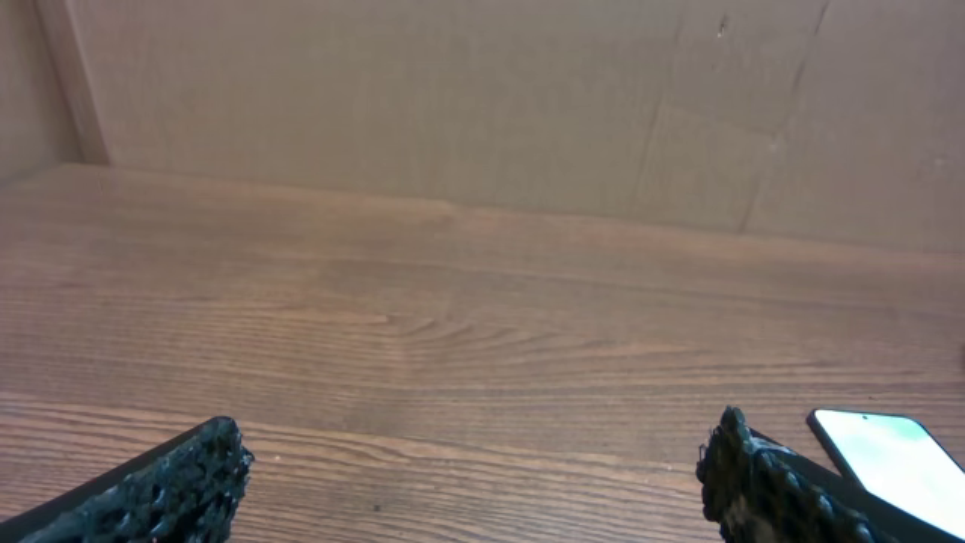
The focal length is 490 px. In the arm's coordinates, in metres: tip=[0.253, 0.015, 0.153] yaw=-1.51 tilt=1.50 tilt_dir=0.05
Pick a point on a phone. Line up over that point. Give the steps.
Phone: at (885, 453)
Where the gripper would land: below the image
Gap right in the image: about 0.276 m
Gap up in the image: about 0.146 m
Image right, in the arm's axes = (cos(yaw), sin(yaw)) = (cos(-1.51), sin(-1.51)) = (0.061, -0.998)
Image up, in the arm's axes = (-sin(yaw), cos(yaw)) = (0.998, 0.061)
Move = gap right * image right + gap up * image up = 0.276 * (0.061, -0.998) + 0.146 * (0.998, 0.061) = (0.163, -0.267) m
New position = tip + move = (0.253, 0.015) + (0.163, -0.267) = (0.416, -0.252) m
Distance to move = sqrt(0.163^2 + (-0.267)^2) = 0.313 m
Lined up already (within 0.02 m)? 0.313 >= 0.02, so no
